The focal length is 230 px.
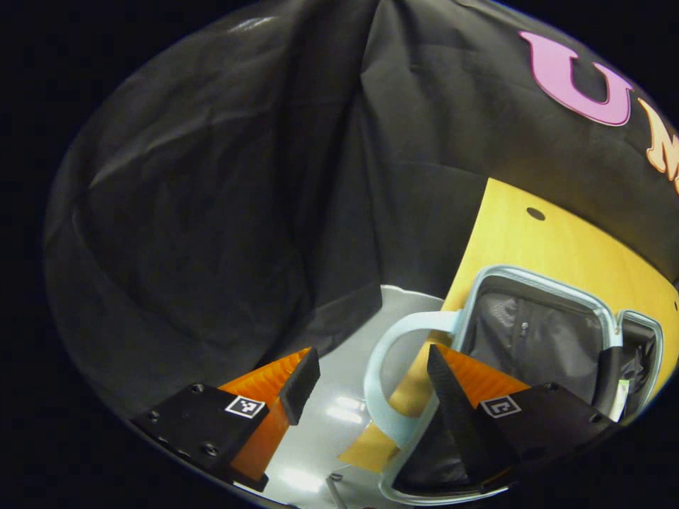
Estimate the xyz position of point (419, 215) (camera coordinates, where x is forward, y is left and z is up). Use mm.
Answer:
(702, -259, 149)

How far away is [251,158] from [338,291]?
584mm

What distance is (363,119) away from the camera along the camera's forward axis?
50.2 centimetres

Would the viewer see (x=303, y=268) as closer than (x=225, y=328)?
No

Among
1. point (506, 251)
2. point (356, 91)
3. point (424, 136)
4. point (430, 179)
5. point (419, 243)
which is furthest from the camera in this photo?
point (419, 243)

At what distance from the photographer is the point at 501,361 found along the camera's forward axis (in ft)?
0.504

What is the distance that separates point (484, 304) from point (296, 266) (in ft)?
1.462

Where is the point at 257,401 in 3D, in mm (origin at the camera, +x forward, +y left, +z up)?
(71, 37, -68)

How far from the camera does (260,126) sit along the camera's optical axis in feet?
1.001

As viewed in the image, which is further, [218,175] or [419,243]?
[419,243]

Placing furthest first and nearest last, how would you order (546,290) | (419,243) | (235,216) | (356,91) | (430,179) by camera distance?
1. (419,243)
2. (430,179)
3. (356,91)
4. (235,216)
5. (546,290)

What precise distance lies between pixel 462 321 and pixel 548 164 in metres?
0.550

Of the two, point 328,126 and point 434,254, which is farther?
point 434,254

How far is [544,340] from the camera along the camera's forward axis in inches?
5.93

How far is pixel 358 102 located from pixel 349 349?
0.980m

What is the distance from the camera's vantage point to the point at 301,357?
12.0 centimetres

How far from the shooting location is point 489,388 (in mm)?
67

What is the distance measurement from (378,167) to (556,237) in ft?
1.706

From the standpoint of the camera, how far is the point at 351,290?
0.829 metres

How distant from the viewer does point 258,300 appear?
505 millimetres

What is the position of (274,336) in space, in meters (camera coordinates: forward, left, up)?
(0.610, 0.198, -0.268)

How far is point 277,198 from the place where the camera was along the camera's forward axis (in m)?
0.429

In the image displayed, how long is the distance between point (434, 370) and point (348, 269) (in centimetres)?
65.4
